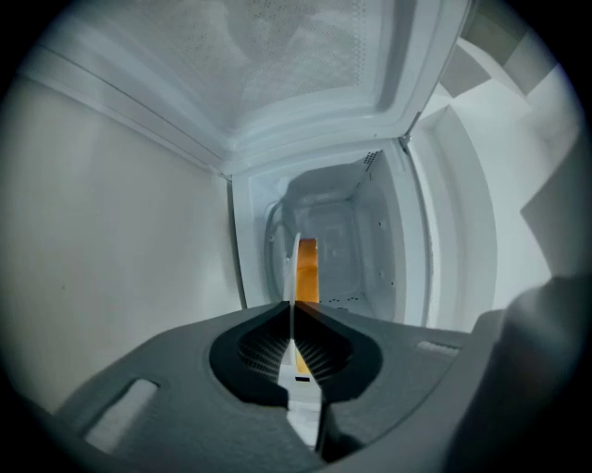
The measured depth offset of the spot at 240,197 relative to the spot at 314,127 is six centimetres.
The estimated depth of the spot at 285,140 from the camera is thirteen centimetres.
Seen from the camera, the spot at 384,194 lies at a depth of seventeen centimetres.
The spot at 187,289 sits twelve centimetres from the camera.
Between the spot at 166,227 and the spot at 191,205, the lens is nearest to the spot at 166,227.
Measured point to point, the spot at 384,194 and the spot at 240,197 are twenty centimetres apart.
